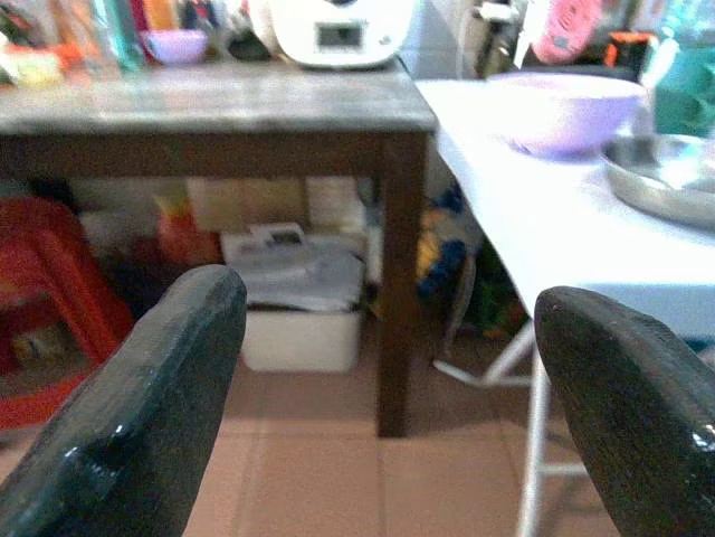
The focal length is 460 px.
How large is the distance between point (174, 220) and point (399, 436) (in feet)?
2.648

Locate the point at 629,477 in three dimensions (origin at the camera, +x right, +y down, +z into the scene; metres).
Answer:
(0.041, 0.033, 0.070)

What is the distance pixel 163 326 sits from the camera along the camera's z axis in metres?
0.072

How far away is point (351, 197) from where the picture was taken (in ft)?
3.985

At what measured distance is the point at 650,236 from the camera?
298mm

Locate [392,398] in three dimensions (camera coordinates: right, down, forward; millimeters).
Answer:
(62, 278, 943)

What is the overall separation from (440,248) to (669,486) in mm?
939

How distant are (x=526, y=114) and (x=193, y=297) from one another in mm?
418

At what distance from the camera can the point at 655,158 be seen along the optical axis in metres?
0.389

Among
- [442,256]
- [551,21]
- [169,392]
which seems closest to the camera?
[169,392]

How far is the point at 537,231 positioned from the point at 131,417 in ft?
0.960

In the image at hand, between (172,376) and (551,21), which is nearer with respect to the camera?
(172,376)

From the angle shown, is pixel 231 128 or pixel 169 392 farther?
pixel 231 128

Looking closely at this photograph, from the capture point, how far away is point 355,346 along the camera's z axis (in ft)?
3.781

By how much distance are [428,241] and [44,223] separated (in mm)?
789

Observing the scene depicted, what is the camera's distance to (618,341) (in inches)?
2.95

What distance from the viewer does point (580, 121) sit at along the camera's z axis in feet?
1.335

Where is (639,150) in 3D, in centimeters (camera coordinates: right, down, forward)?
(23.6, -9.7, 38.7)

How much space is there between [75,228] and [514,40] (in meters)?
0.983

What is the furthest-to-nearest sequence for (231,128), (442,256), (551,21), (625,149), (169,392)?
(442,256) → (551,21) → (231,128) → (625,149) → (169,392)

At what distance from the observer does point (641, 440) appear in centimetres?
6.7

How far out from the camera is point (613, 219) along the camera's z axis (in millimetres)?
321

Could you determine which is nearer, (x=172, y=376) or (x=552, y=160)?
(x=172, y=376)
